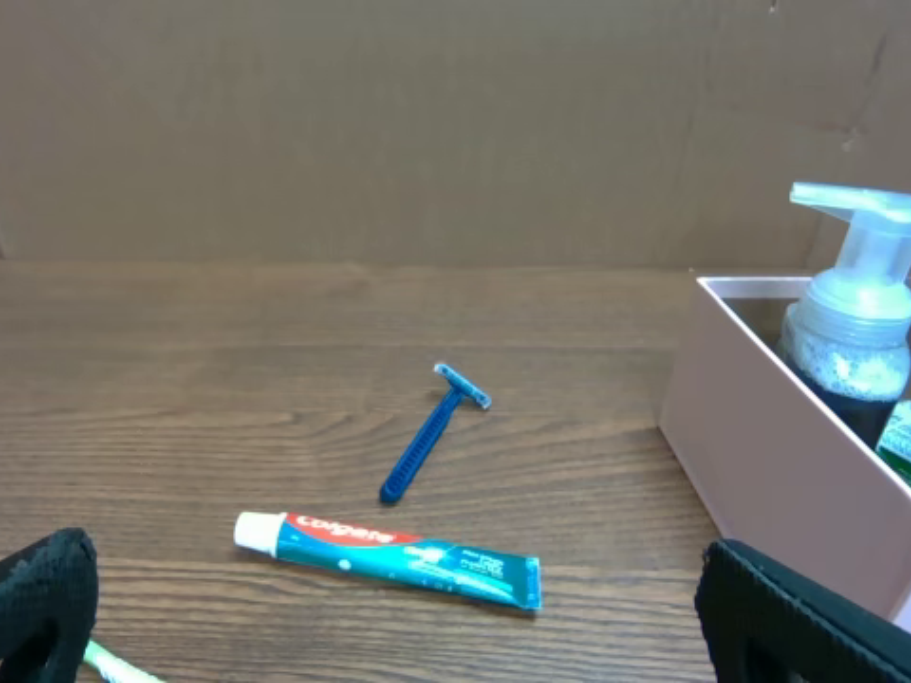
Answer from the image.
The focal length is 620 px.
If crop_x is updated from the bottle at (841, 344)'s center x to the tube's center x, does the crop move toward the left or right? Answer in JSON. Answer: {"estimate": "left"}
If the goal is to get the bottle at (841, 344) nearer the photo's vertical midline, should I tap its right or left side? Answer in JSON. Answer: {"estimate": "right"}
